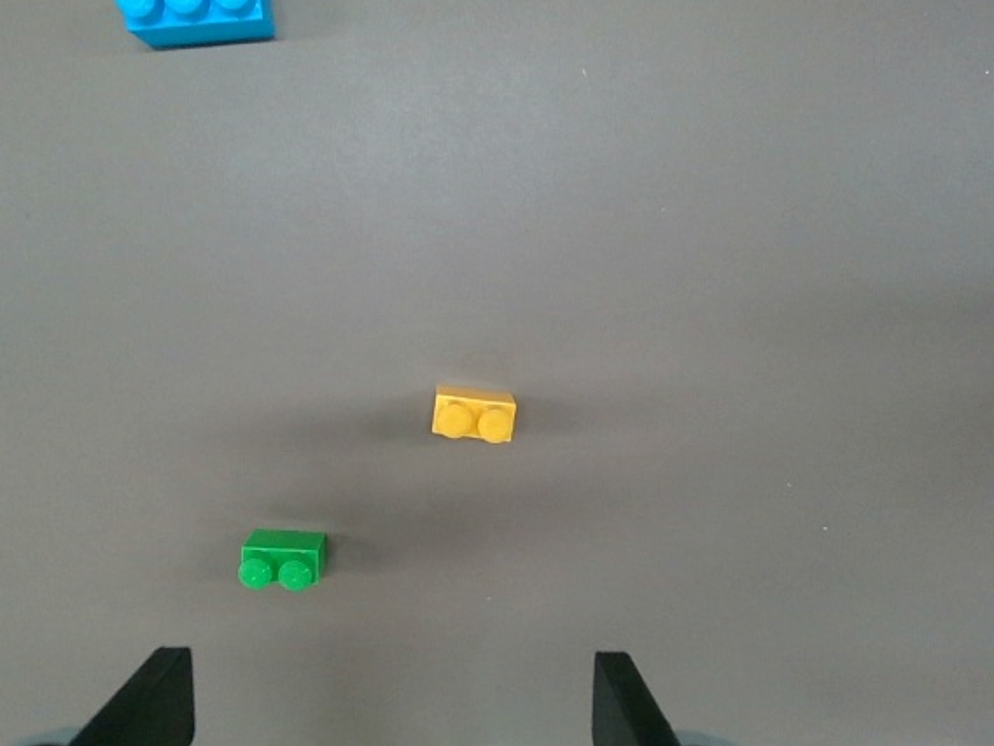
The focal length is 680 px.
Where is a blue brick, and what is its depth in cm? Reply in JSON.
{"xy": [172, 14], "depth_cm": 45.9}
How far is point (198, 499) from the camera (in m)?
0.575
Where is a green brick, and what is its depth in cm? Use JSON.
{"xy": [287, 557], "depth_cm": 54.8}
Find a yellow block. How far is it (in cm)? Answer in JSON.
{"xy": [466, 414], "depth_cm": 51.2}
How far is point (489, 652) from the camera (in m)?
0.613
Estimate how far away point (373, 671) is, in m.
0.616
